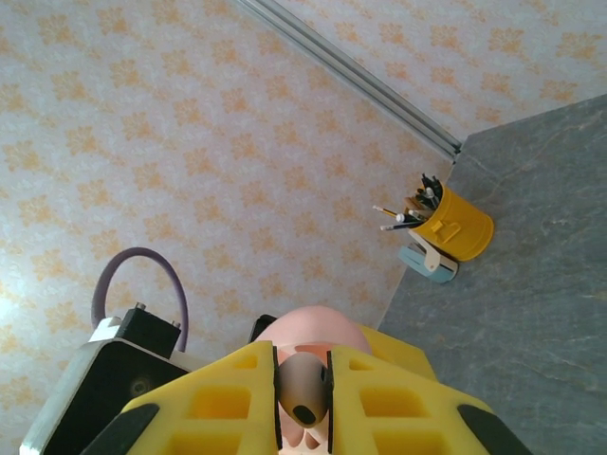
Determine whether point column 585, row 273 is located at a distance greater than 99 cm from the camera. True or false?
false
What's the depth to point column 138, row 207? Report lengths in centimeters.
approx. 67.9 cm
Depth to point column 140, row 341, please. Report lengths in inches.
approx. 5.7 in
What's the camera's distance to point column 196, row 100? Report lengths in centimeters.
approx. 70.9 cm
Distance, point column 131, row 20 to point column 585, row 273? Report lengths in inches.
approx. 32.2 in
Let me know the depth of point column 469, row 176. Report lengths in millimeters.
approx. 738 mm
